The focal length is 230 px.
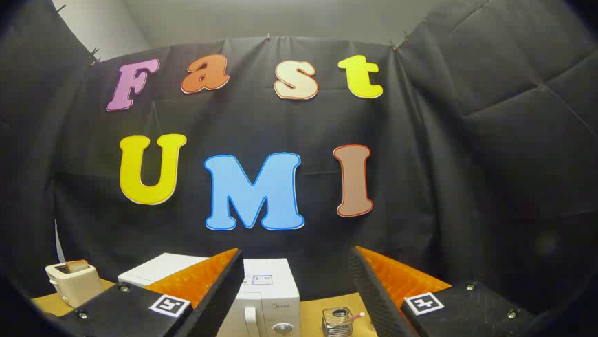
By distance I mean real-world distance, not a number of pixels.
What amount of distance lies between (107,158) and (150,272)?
24.76 inches

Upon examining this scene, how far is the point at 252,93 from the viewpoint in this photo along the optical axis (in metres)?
0.855

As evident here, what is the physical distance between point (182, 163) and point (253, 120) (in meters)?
0.328

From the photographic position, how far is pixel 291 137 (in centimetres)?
82.4

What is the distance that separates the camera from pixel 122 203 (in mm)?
671

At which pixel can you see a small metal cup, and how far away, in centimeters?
[331, 326], 41.5 centimeters

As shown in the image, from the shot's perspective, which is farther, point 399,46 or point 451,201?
point 399,46

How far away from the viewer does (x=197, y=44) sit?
91.6 cm

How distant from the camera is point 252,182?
76.7cm

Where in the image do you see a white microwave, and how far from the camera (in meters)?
[265,311], 0.335 meters

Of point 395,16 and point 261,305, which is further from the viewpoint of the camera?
point 395,16

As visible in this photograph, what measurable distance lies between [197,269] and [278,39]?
3.865 ft

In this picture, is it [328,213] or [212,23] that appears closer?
[328,213]

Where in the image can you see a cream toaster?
(73, 281)

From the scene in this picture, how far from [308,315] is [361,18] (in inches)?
101.89

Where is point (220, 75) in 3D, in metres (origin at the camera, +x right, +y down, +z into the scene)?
(-0.344, -0.464, 0.872)

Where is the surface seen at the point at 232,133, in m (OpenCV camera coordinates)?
(-0.248, -0.151, 0.807)

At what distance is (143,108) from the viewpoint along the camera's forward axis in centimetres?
79.3

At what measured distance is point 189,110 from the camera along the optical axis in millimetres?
818

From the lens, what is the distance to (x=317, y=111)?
0.863m
